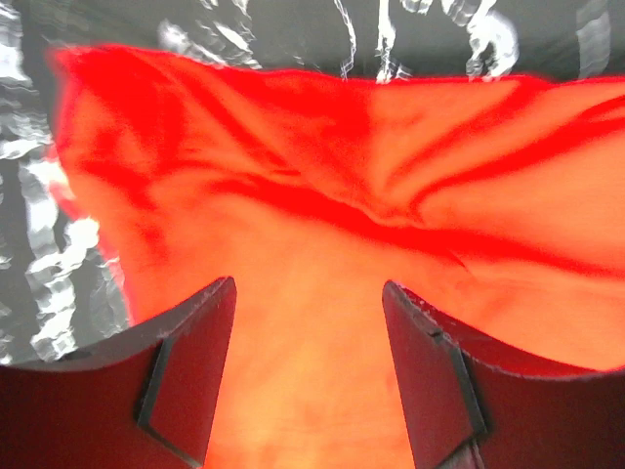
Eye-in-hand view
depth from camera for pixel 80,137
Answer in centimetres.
Around 22.2cm.
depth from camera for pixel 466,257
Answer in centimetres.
Around 21.8cm.
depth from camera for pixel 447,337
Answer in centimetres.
Around 8.8cm.
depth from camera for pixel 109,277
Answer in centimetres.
Around 24.8cm.
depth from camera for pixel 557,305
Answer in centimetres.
Around 22.2cm.
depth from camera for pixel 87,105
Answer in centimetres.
Around 21.7cm.
